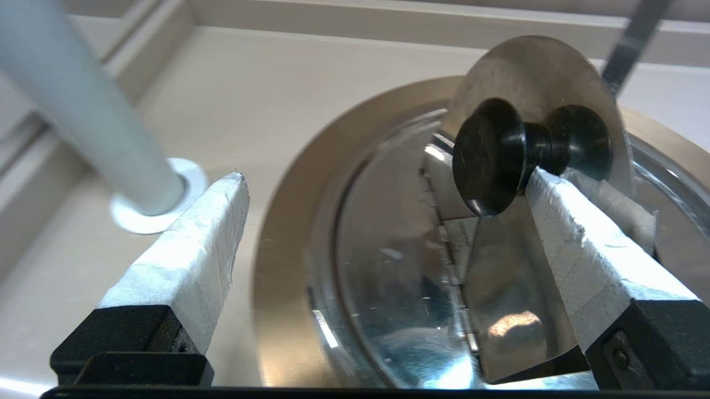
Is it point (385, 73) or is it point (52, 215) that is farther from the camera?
point (385, 73)

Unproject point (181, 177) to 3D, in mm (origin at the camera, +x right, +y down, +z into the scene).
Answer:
(-110, -17, 227)

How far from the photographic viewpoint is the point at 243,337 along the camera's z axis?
0.587 feet

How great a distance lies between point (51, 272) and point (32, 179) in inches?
2.10

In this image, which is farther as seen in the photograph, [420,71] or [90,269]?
[420,71]

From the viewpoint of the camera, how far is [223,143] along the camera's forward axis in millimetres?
249

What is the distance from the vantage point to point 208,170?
234mm

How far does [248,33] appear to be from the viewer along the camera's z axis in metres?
0.325

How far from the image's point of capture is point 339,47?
0.310 metres

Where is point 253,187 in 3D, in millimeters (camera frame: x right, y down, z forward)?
(-65, -11, 228)

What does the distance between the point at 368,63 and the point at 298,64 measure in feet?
0.192

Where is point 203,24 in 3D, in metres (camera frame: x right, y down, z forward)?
(-0.141, -0.166, 0.333)

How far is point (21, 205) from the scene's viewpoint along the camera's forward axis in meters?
0.194

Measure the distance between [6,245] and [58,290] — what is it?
0.035 metres

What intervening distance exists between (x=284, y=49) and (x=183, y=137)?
4.75 inches

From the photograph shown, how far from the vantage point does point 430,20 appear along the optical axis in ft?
0.988

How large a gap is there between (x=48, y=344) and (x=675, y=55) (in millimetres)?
458

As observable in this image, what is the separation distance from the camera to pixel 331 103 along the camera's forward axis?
0.888 feet

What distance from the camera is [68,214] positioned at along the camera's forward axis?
0.216 m

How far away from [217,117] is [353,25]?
146mm
